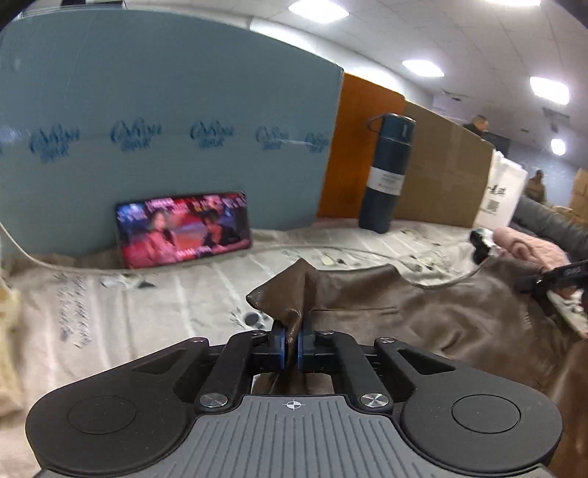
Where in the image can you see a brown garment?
[422, 316]

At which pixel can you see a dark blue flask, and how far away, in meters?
[386, 172], 0.457 meters

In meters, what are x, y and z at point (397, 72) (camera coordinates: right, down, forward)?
(1.984, -3.575, 4.315)

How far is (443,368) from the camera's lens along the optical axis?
73 millimetres

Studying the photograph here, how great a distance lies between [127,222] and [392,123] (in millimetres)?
431

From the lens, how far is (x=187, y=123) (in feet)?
0.829

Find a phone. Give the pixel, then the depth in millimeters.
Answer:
[183,228], 278 millimeters

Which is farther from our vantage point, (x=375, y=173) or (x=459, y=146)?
(x=459, y=146)

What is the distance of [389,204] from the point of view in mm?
481

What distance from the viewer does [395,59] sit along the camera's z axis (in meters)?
3.669

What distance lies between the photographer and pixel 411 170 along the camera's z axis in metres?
0.576

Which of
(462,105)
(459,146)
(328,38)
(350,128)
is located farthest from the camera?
(462,105)

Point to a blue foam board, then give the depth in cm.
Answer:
(165, 128), 23.8 cm

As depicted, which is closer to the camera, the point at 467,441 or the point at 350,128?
the point at 467,441

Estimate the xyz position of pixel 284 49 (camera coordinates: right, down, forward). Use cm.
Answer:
(-1.6, -26.3, 28.2)

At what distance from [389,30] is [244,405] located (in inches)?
164.43

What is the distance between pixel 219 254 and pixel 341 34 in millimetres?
4456

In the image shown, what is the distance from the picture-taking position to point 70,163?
0.181m

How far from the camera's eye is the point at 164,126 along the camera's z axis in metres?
0.236

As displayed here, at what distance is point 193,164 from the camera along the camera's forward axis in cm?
27.9

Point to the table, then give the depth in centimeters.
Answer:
[146,305], 19.2 centimeters

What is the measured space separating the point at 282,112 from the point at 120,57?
21.8 cm
